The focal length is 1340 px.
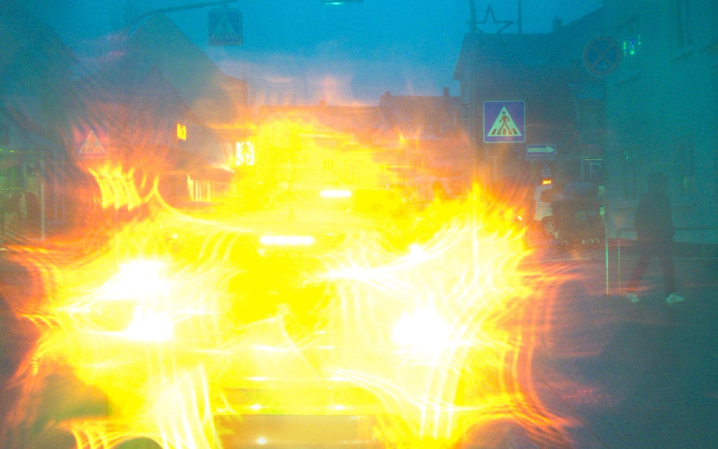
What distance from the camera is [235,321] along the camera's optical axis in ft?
19.7

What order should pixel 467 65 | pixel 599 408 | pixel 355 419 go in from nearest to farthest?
1. pixel 355 419
2. pixel 599 408
3. pixel 467 65

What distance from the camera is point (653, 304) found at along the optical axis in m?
17.3

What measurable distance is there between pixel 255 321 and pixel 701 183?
65.8 ft

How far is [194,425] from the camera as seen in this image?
5.98 metres

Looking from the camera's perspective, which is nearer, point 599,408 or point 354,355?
point 354,355

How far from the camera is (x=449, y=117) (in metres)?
24.3

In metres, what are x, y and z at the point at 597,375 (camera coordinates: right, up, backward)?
(1.95, -1.23, -10.97)

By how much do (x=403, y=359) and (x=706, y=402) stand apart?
4147 mm

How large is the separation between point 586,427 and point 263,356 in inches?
134

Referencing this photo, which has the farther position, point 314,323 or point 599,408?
point 599,408

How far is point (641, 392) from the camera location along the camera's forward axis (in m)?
10.1

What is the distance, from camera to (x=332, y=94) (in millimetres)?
6060

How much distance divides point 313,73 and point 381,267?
0.93 m

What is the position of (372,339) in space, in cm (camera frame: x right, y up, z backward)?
(6, -51, -600)

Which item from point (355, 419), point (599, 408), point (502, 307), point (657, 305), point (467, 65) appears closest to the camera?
point (355, 419)

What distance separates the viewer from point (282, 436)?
5.93 m

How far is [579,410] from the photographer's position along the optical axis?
31.0 ft

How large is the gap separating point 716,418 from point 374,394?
12.1 ft

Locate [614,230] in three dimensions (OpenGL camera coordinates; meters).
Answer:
(7.06, -0.16, -37.02)

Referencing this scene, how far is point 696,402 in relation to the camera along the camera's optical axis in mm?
9455

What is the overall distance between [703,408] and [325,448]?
428 cm

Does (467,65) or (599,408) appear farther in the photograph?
(467,65)
